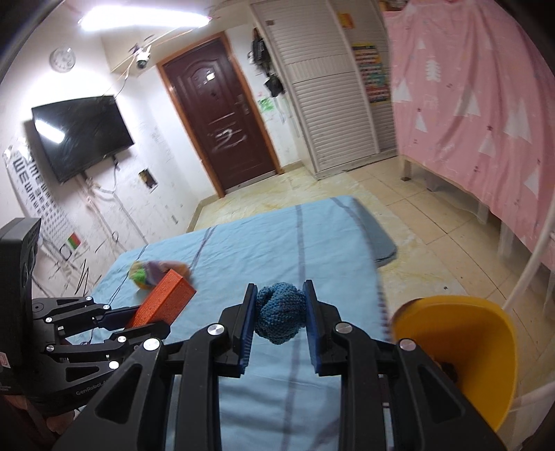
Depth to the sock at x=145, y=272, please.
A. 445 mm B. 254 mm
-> B
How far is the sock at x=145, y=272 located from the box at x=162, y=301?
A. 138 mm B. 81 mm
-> A
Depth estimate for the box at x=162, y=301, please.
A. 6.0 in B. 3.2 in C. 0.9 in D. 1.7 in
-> A
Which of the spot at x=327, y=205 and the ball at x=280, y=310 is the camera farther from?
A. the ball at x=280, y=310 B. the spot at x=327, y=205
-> B
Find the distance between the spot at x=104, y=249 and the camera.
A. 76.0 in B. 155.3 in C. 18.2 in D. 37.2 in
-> D
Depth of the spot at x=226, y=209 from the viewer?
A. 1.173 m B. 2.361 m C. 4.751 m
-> B
